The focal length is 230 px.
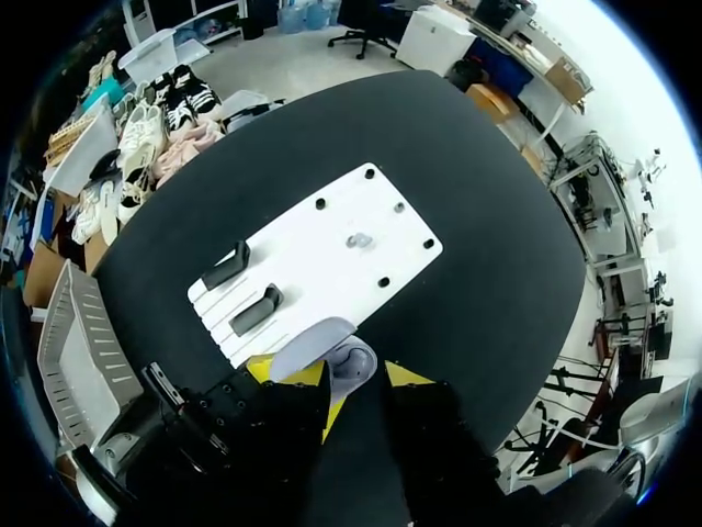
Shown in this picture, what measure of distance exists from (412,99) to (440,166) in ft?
0.580

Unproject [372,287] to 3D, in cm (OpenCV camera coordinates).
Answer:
(1.9, 1.3, 26.9)

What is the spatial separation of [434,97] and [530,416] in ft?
6.411

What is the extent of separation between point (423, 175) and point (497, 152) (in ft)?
0.745

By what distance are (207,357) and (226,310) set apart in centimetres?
6.8

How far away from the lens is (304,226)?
0.267 metres

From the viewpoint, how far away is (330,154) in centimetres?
29.8

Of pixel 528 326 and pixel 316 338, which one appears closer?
pixel 316 338

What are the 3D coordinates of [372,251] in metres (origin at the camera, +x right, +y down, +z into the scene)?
(0.020, -0.028, 0.276)

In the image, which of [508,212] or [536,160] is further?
[536,160]

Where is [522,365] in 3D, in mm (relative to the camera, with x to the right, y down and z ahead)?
(290, 155, 304)

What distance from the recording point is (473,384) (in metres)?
0.283

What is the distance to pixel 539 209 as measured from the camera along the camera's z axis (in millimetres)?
369

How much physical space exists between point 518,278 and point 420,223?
0.678ft

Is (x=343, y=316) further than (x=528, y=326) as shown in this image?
No

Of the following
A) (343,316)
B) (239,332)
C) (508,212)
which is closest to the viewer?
(239,332)

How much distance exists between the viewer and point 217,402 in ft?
0.325

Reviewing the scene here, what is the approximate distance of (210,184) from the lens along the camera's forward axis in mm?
263

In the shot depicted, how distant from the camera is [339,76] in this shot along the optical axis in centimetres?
128.9

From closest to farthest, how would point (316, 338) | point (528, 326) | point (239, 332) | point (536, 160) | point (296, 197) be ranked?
point (316, 338) → point (239, 332) → point (296, 197) → point (528, 326) → point (536, 160)

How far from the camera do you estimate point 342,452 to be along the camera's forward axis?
23.7cm

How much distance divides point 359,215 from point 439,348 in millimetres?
200

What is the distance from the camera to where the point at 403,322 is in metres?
0.277
